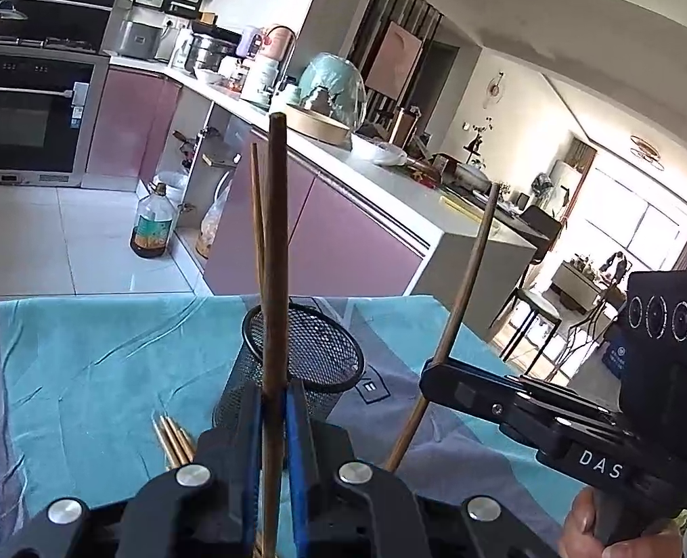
For the point at (166,112) versus the point at (80,268), closer to the camera is the point at (80,268).
Seen from the camera, the point at (495,130) lies at a depth of 15.8 ft.
Of the two, the point at (185,239) and the point at (422,90), the one nearest the camera is the point at (185,239).
The point at (124,23) lies at roughly 5.7 ft from the camera.
From the look of it, the point at (89,359) is 0.9 ft from the camera.
A straight line from the point at (185,239) to the point at (495,130) would be 14.4 ft long.
